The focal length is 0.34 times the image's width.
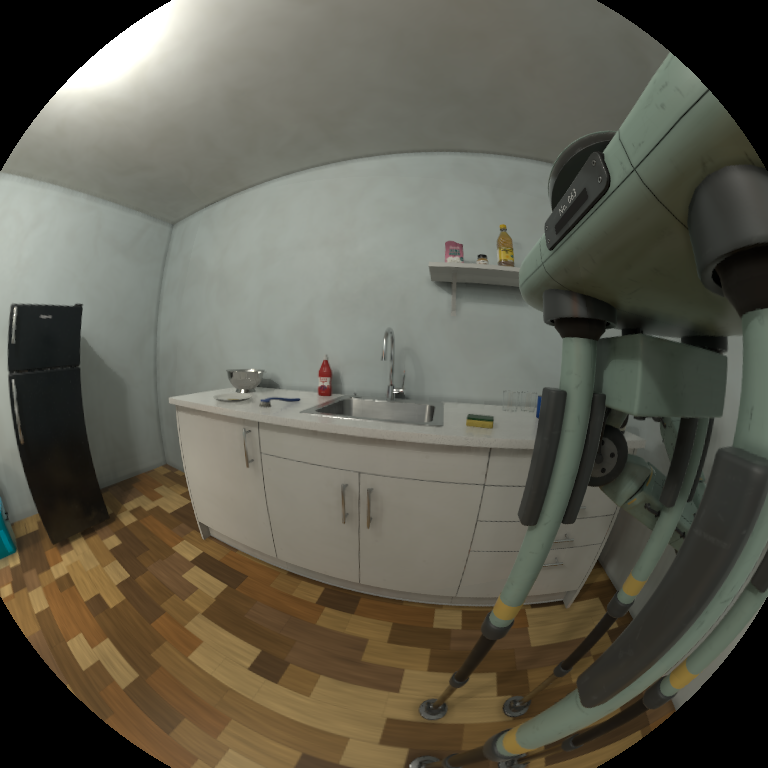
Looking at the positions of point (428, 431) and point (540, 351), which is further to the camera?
point (540, 351)

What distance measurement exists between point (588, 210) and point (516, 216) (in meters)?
1.490

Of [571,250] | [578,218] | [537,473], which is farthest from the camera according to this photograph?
[537,473]

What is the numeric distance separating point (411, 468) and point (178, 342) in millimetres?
2209

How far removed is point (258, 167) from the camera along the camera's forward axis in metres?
1.289

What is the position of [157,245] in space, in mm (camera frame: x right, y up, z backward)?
(-2219, 1357, -1656)

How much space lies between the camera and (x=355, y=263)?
1.400 m

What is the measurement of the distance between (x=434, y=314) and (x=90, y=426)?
2793mm

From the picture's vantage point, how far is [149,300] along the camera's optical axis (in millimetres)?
1731

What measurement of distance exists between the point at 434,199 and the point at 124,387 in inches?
112.64

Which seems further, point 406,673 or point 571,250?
point 406,673

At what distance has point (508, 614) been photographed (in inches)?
10.55

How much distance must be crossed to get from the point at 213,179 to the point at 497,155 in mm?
2035

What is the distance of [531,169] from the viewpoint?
1090 millimetres

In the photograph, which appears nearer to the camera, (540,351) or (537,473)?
(537,473)

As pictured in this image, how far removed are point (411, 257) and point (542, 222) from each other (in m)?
0.824

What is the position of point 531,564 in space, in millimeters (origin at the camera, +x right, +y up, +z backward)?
(197, -241, -257)

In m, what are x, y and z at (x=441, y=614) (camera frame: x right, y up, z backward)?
(0.264, -1.060, -0.870)

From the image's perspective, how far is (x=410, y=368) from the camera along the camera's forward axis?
1.390 metres

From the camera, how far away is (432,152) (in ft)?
3.994

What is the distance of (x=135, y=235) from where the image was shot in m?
1.371

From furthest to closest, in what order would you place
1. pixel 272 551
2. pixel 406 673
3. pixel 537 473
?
pixel 272 551 > pixel 406 673 > pixel 537 473

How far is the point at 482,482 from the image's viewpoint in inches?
30.99
